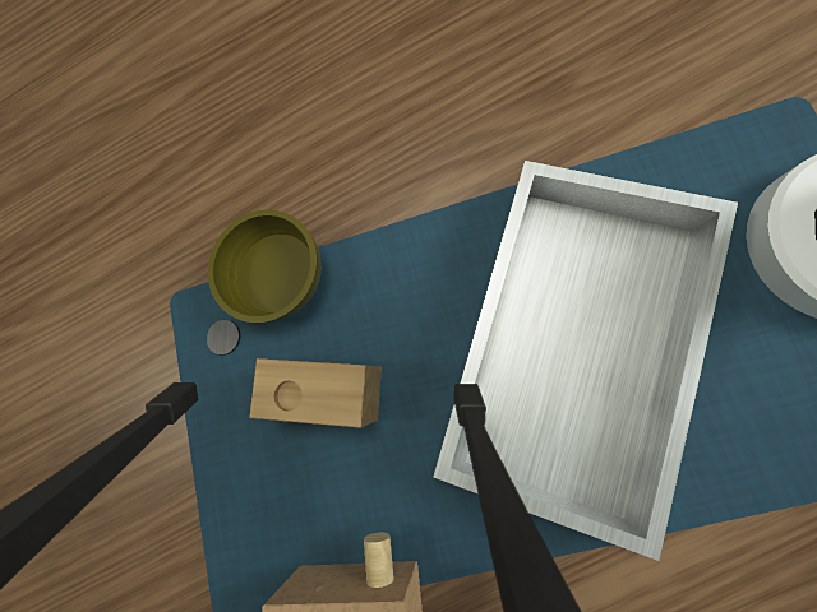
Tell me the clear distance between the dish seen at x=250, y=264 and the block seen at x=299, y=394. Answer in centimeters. 2.1
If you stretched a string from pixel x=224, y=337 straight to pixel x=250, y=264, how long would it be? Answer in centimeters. 5.0
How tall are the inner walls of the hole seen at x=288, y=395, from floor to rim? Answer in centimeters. 0.4
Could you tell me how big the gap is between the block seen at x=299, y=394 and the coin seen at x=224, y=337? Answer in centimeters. 3.5
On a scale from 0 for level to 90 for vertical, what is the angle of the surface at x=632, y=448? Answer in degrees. 1
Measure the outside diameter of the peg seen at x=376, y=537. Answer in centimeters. 1.3
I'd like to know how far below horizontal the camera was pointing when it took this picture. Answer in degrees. 77
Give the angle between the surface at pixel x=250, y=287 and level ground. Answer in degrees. 0
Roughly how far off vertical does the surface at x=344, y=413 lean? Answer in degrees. 90
